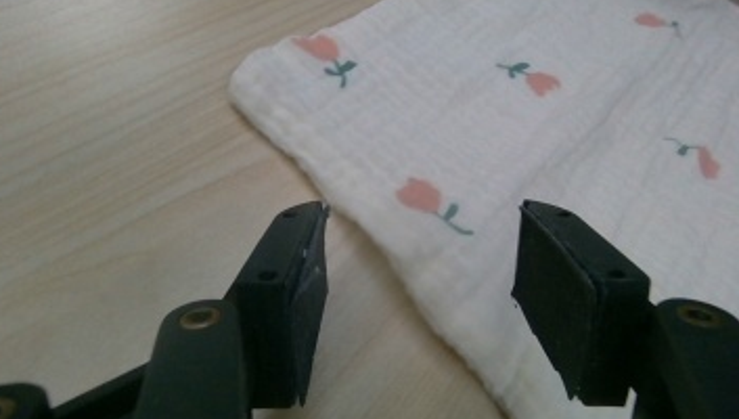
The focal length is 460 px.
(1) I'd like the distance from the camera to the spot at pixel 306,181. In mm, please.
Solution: 151 mm.
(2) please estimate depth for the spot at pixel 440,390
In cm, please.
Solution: 12.7 cm.
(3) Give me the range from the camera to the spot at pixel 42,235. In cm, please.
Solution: 12.5 cm.
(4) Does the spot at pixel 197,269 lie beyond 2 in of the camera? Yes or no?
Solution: Yes.
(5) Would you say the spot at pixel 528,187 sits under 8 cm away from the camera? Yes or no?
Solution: No.
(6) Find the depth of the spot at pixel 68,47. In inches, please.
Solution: 6.2 in.
